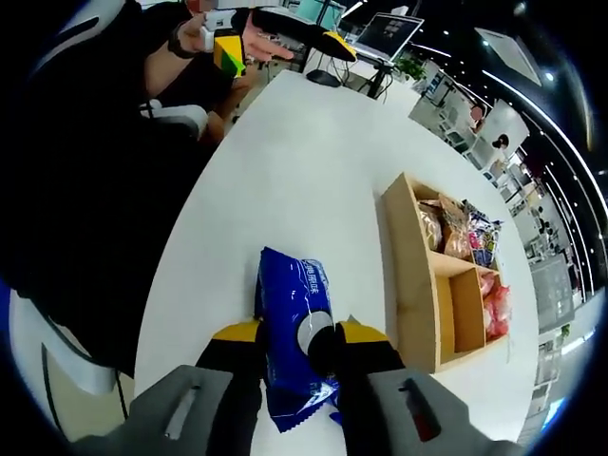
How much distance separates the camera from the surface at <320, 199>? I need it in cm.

20 centimetres.

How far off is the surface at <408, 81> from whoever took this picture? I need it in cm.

132 centimetres.

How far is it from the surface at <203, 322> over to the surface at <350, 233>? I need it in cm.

15 centimetres.

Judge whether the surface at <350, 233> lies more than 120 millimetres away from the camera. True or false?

True.

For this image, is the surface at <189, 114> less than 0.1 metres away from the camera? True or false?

False.

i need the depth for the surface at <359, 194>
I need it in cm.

23 centimetres.

